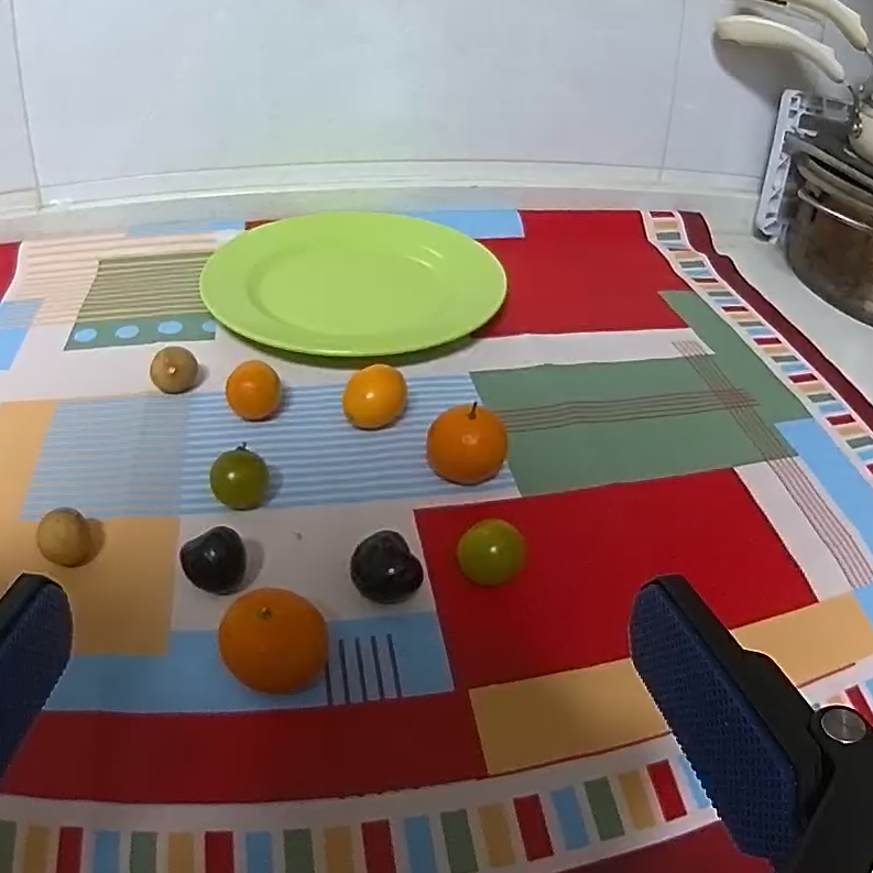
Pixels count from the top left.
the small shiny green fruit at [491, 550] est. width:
2.9 centimetres
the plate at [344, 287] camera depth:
49.5 centimetres
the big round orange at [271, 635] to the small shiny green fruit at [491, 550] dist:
10.0 centimetres
